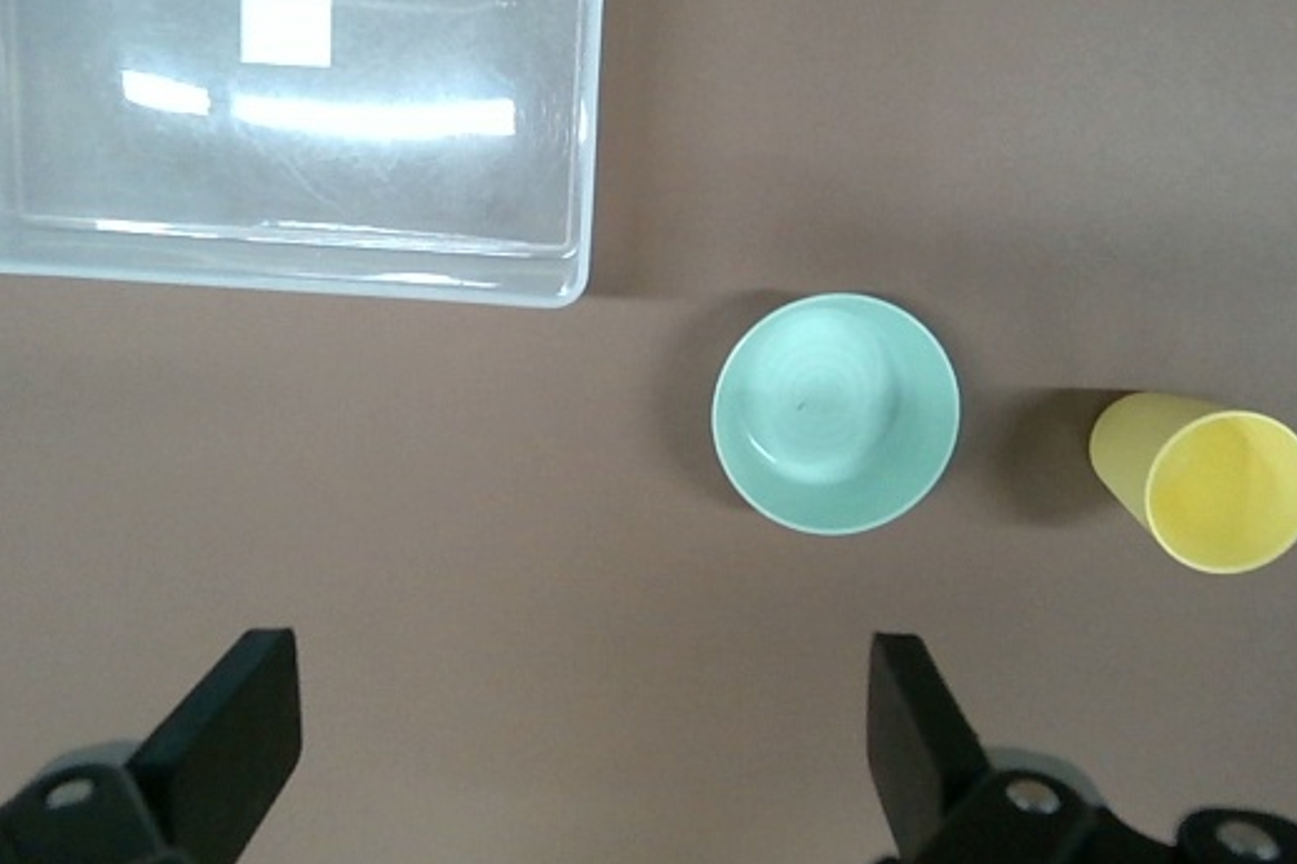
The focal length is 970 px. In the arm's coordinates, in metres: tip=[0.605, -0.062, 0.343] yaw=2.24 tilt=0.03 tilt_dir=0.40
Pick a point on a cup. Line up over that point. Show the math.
Cup: pixel (1218, 482)
Where the gripper would land: (631, 363)
Gap right in the image ≈ 0.290 m
Gap up in the image ≈ -0.057 m
Image right, in the arm's axes = (cos(yaw), sin(yaw)) = (cos(2.24), sin(2.24)) = (-0.620, 0.784)
Image up, in the arm's axes = (-sin(yaw), cos(yaw)) = (-0.784, -0.620)
Move = gap right × image right + gap up × image up = 0.290 × (-0.620, 0.784) + (-0.057) × (-0.784, -0.620) = (-0.135, 0.263) m
Target = tip + move = (0.605, -0.062) + (-0.135, 0.263) = (0.470, 0.201) m
Distance to move = √((-0.135)² + 0.263²) = 0.296 m
Lined up already (within 0.02 m)? 0.296 ≥ 0.02, so no
